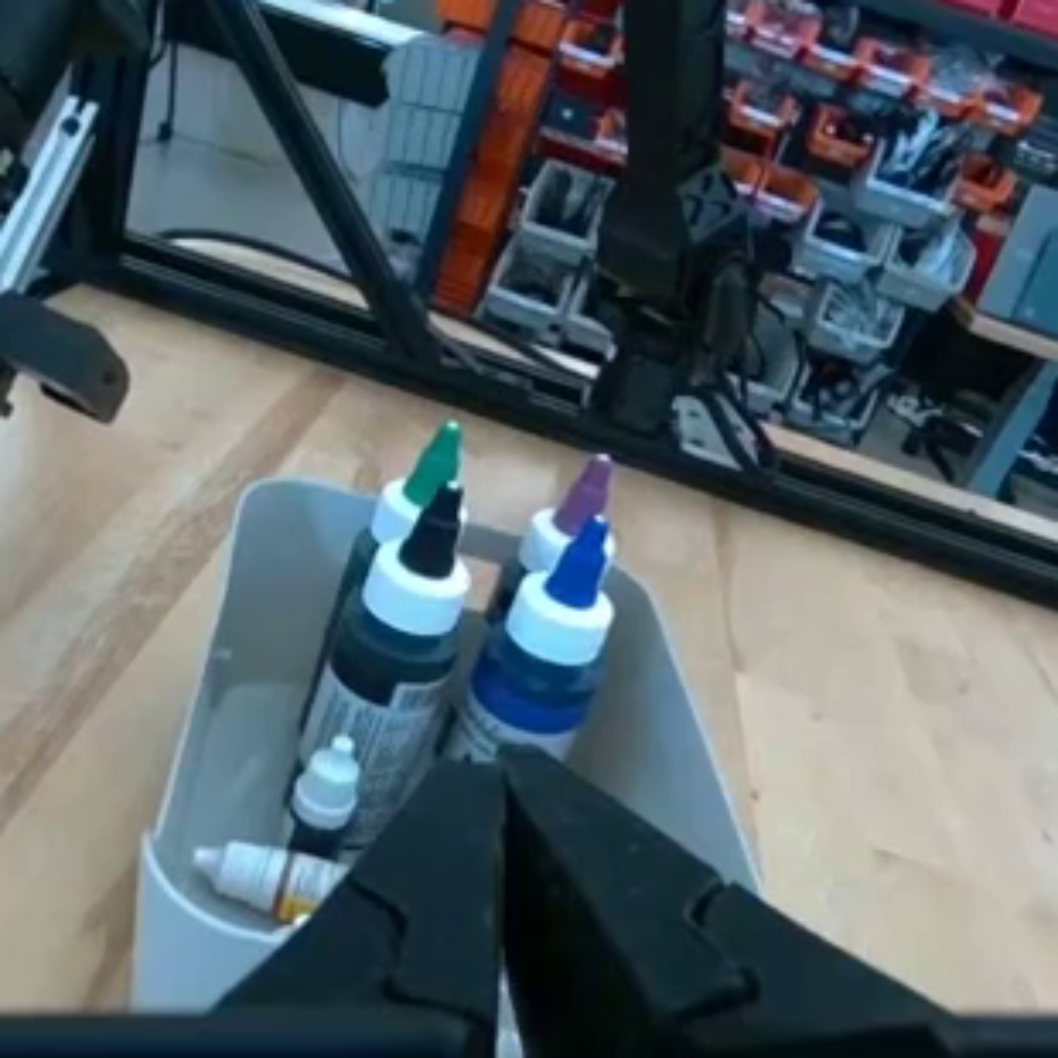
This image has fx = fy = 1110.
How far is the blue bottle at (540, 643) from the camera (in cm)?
30.5
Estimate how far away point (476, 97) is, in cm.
243.0
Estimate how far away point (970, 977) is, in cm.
36.6
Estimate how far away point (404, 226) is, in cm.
269.2
